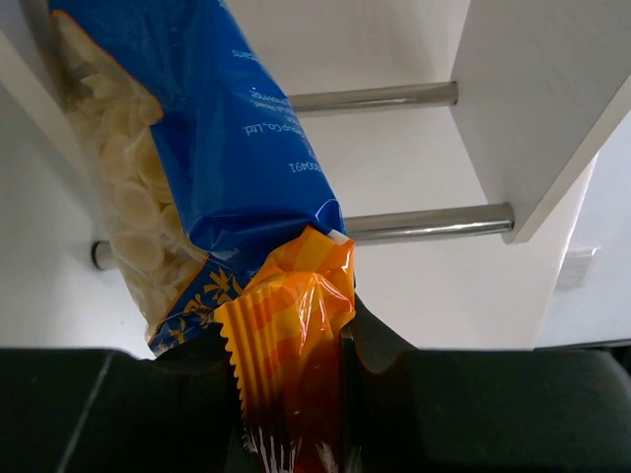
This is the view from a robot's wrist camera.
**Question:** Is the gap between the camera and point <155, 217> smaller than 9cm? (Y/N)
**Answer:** N

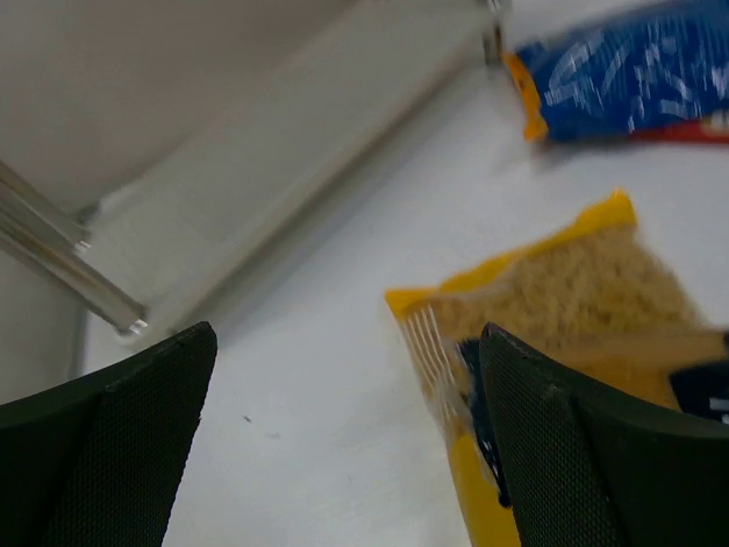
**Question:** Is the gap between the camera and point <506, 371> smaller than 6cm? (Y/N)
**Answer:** N

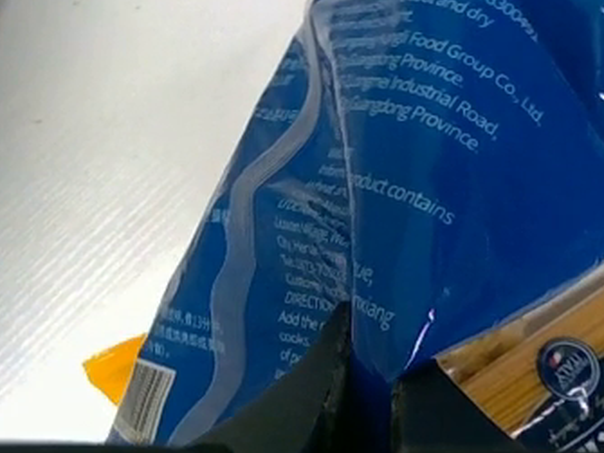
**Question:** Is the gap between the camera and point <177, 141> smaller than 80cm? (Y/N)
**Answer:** Y

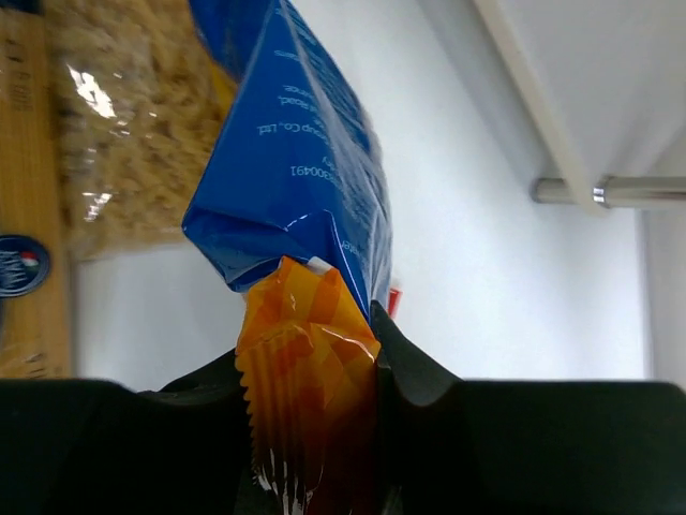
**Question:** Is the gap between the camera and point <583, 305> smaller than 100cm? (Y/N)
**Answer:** Y

